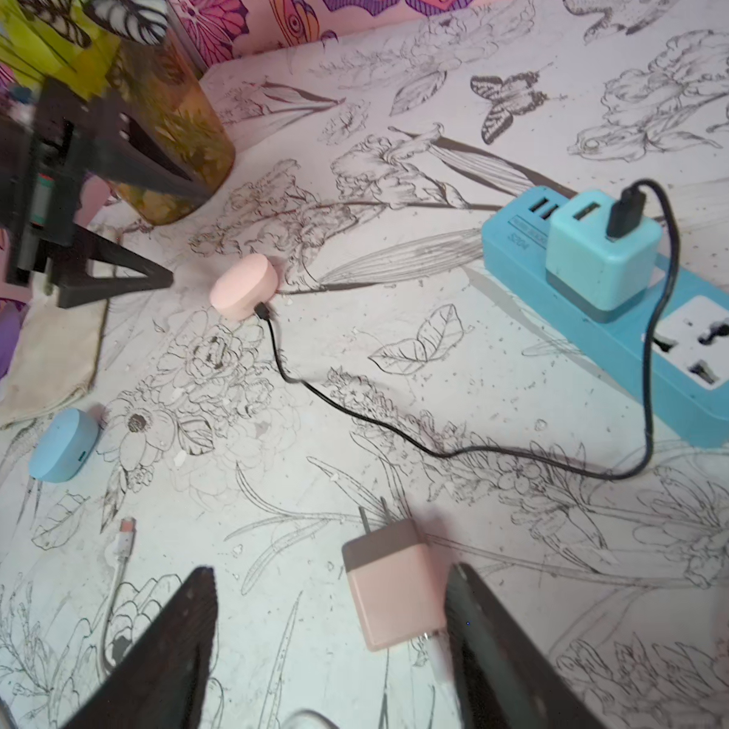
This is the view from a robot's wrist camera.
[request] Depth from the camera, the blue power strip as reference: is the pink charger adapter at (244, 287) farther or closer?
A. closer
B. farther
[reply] B
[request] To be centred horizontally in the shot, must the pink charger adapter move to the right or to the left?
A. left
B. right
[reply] B
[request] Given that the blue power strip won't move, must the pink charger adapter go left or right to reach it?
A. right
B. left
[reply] A
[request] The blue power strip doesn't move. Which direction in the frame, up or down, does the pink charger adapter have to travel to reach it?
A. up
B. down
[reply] B
